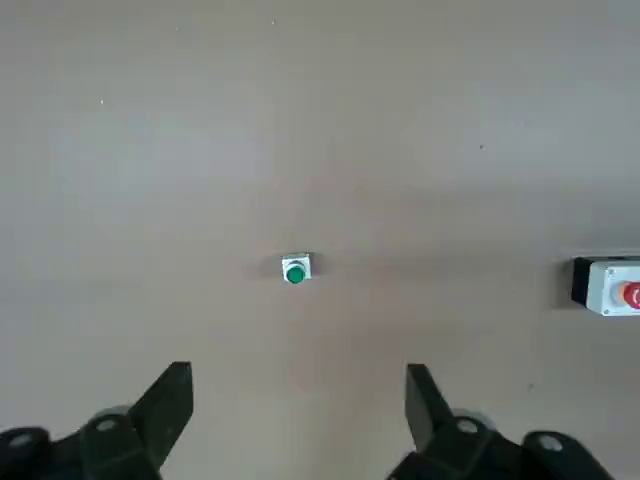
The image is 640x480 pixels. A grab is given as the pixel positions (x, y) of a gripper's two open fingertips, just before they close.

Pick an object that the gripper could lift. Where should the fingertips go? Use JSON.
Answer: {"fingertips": [[293, 247], [299, 287]]}

